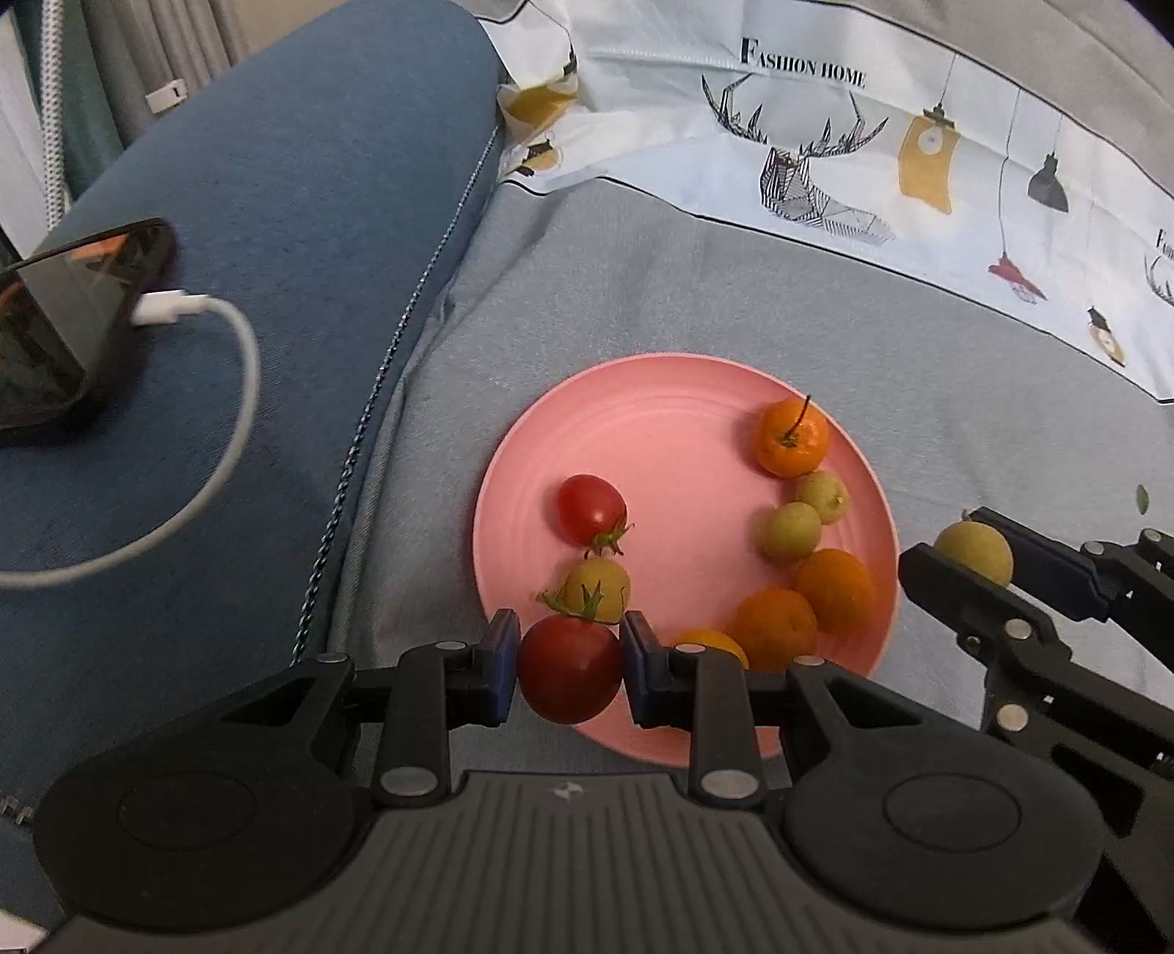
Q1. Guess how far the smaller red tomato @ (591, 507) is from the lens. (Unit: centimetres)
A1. 23.5 centimetres

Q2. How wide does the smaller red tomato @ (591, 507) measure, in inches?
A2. 1.2 inches

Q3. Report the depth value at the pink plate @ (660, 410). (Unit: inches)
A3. 10.9 inches

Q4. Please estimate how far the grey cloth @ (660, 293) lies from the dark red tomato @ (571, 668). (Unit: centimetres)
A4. 26.9 centimetres

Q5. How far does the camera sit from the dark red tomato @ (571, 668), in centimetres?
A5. 12.5 centimetres

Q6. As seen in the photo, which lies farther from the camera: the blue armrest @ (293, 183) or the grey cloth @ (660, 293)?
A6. the grey cloth

